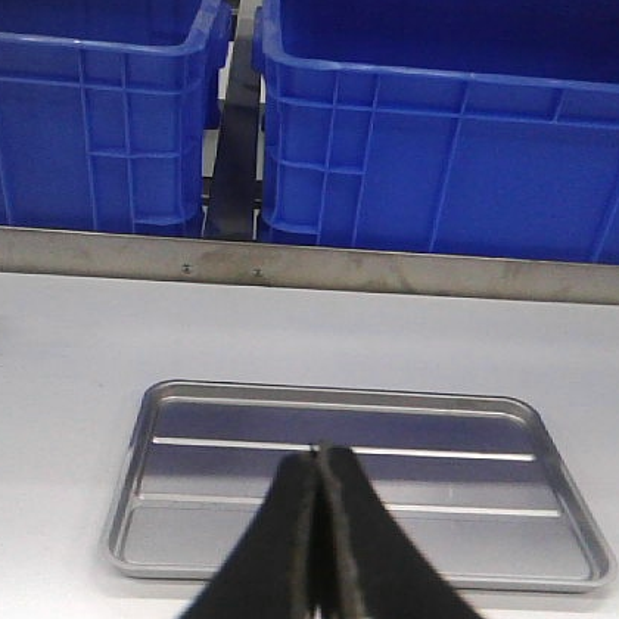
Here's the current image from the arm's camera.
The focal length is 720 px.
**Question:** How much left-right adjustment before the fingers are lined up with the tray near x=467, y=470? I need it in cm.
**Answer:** Right 8.6 cm.

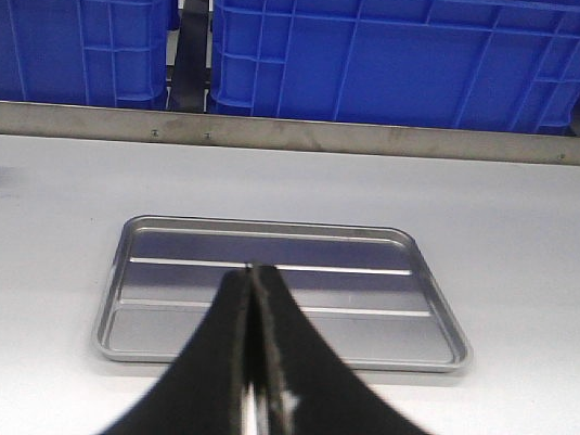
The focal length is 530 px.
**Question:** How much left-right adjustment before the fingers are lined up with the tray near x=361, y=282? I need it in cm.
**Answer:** Right 8.6 cm.

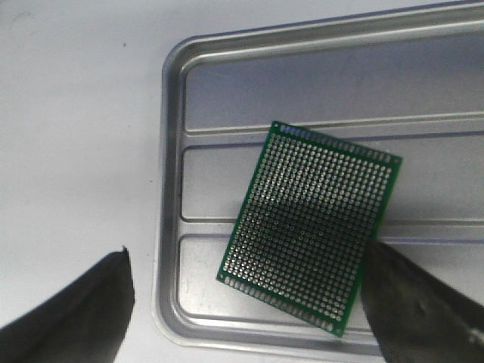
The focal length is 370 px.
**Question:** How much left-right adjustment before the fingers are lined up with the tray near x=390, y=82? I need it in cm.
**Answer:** Right 6.5 cm.

